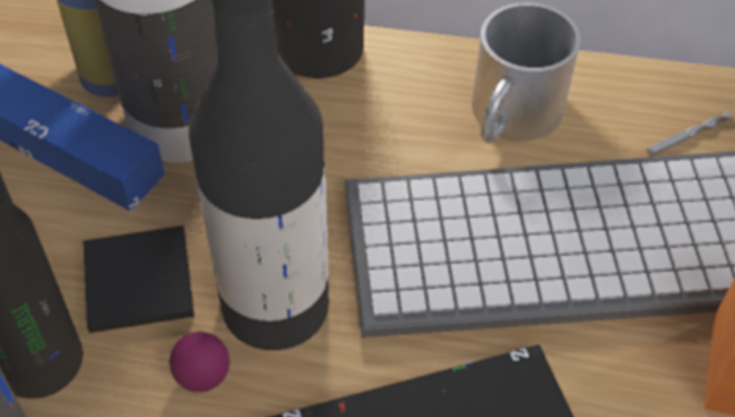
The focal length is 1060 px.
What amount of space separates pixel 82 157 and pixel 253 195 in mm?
242

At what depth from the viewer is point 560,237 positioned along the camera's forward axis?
2.490 feet

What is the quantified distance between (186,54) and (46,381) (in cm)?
24.1

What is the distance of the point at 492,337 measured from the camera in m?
0.73

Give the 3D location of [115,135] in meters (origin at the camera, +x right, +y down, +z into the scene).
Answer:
(-0.188, -0.055, 0.785)

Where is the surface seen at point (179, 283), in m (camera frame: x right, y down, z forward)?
(-0.132, 0.053, 0.741)

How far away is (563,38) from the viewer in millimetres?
819

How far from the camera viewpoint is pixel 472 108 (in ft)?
2.80

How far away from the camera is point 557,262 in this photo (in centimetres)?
74.6

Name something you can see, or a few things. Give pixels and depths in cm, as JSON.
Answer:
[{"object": "tile", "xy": [138, 278], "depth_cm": 74.3}, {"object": "keyboard", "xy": [557, 242], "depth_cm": 75.6}]

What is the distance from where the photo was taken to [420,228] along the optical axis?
0.76 metres

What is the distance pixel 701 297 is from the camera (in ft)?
2.41

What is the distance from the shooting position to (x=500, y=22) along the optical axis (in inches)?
32.34
